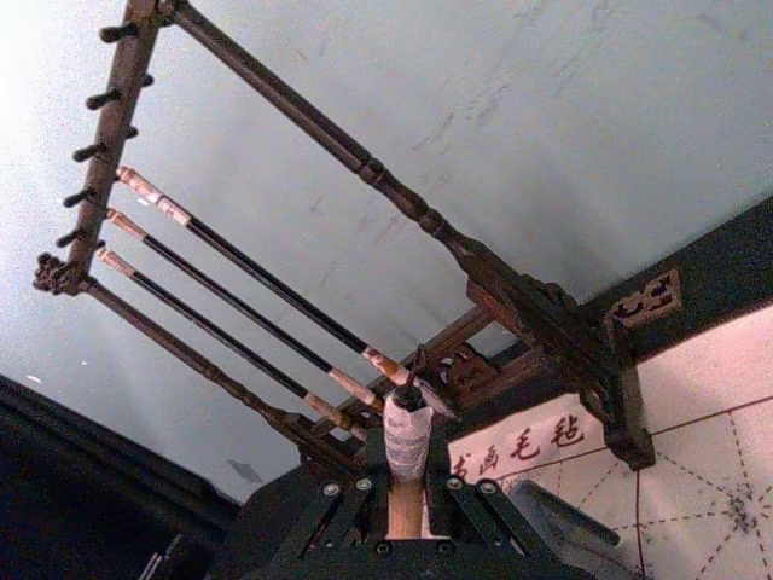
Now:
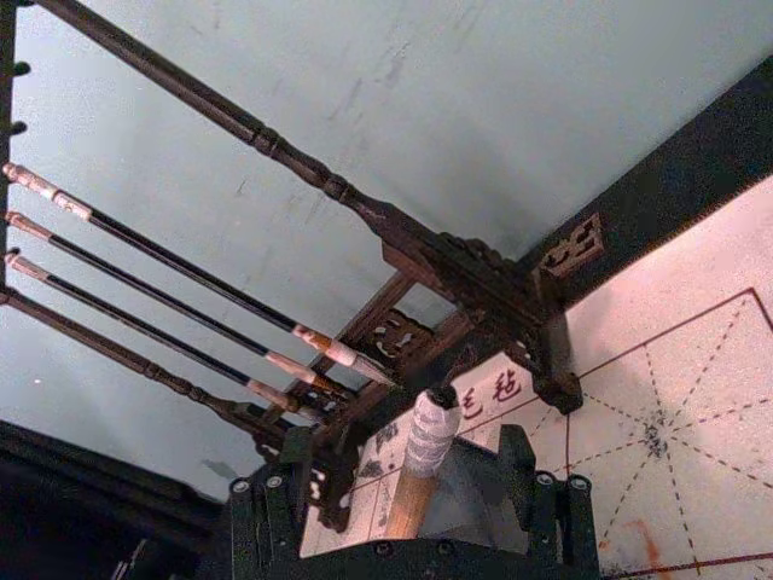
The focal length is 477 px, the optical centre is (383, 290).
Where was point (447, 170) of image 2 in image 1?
[524, 209]
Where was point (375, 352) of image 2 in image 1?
[437, 381]
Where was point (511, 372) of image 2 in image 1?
[573, 419]
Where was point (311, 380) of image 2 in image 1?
[369, 400]
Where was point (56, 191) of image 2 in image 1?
[160, 196]
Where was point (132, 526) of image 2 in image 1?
[154, 518]
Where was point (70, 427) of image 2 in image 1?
[106, 410]
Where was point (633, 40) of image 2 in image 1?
[737, 103]
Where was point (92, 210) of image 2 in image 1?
[191, 217]
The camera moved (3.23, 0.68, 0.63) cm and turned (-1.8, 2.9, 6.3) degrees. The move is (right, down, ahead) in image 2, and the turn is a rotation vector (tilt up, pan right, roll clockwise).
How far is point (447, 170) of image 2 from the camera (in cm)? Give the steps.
Match in image 1: (524, 209)
Lens distortion: small
With the camera's turn undone = (524, 209) rotated by (1.8, -2.9, -6.3) degrees = (489, 181)
Parallax in x = 489 − 447 = 42 px
Pixels from centre = 489 − 383 = 106 px
Depth = (focal length × move right − pixels from centre × move ahead) ÷ parallax = (477 × 3.23 − 106 × 0.63) ÷ 42 = (1540.71 − 66.78) ÷ 42 = 1473.93 ÷ 42 = 35.1 cm
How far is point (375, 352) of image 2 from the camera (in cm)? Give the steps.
Match in image 1: (437, 381)
Lens distortion: small
With the camera's turn undone = (437, 381) rotated by (1.8, -2.9, -6.3) degrees = (421, 360)
Parallax in x = 421 − 375 = 46 px
Pixels from centre = 421 − 383 = 38 px
Depth = (focal length × move right − pixels from centre × move ahead) ÷ parallax = (477 × 3.23 − 38 × 0.63) ÷ 46 = (1540.71 − 23.94) ÷ 46 = 1516.77 ÷ 46 = 33.0 cm
